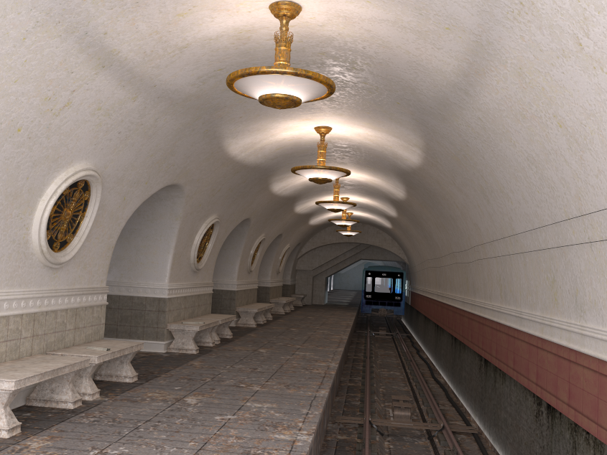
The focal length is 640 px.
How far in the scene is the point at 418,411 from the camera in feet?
42.5

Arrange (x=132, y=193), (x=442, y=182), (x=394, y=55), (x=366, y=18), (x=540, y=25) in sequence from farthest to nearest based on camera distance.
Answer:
1. (x=442, y=182)
2. (x=132, y=193)
3. (x=394, y=55)
4. (x=366, y=18)
5. (x=540, y=25)

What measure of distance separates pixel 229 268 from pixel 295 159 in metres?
5.30

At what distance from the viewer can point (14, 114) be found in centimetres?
549

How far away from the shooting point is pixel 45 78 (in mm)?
5488

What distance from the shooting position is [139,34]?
580cm

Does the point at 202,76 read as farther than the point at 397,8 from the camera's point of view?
Yes

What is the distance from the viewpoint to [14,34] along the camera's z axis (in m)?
4.79

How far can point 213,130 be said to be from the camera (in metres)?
9.27

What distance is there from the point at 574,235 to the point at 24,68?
5.00 metres

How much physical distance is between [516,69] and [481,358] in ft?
25.0

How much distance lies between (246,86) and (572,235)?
3.28 meters

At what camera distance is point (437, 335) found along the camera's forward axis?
742 inches

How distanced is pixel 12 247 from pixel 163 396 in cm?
252

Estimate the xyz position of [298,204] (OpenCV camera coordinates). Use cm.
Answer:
(-15, -71, 1931)

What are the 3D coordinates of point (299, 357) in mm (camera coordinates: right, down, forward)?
(-66, 2393, 11687)

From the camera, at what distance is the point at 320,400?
7.84 metres

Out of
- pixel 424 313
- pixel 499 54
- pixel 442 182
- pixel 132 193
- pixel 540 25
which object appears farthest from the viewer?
pixel 424 313

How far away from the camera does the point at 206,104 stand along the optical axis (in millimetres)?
8177

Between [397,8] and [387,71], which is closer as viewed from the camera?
[397,8]

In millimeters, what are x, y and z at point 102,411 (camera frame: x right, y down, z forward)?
(-2104, 1927, 6640)

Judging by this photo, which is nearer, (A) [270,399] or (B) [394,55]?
(B) [394,55]

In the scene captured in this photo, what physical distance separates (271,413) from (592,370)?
10.8 feet
